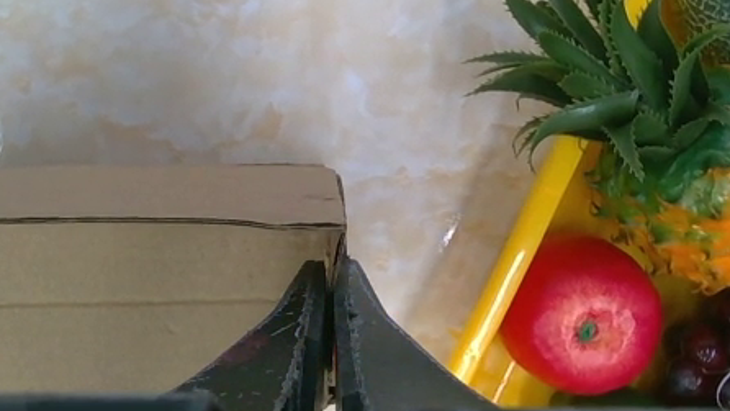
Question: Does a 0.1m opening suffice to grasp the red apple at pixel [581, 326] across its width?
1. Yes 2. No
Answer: 1

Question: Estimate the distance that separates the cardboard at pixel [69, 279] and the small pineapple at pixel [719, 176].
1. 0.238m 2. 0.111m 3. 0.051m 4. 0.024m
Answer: 1

